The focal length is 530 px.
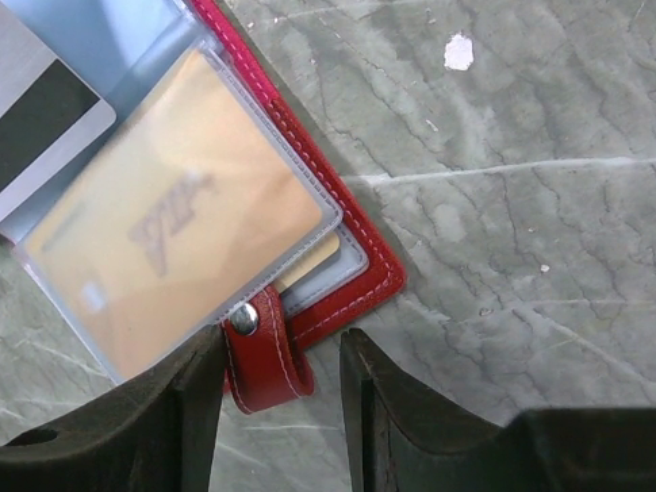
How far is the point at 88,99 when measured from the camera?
5.17 inches

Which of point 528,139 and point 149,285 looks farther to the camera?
point 149,285

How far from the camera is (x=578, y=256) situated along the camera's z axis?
0.130 m

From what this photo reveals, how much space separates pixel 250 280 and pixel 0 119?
0.253 ft

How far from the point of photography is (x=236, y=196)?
133 millimetres

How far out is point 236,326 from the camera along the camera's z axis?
0.139 m

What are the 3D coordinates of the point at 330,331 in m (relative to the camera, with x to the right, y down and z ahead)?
(0.001, 0.024, 0.145)

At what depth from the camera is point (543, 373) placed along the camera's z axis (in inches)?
5.50

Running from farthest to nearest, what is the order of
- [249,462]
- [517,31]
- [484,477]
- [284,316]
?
[249,462] → [284,316] → [517,31] → [484,477]

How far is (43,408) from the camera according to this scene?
0.635 ft

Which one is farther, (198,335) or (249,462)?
(249,462)

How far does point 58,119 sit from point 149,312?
56mm

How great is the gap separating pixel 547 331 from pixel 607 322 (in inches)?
0.55

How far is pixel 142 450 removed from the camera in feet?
0.233

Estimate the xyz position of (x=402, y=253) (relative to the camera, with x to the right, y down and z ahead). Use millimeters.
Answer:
(19, 2, 141)

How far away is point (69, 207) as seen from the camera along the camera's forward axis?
152mm

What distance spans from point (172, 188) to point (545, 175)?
92mm

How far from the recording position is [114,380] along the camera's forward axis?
165mm

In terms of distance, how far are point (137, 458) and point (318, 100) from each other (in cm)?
9.6

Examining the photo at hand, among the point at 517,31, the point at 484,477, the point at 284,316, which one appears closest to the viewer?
the point at 484,477

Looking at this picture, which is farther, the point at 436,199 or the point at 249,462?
the point at 249,462

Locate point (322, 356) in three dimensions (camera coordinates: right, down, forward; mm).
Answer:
(-2, 32, 155)

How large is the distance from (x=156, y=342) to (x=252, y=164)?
6.0 centimetres
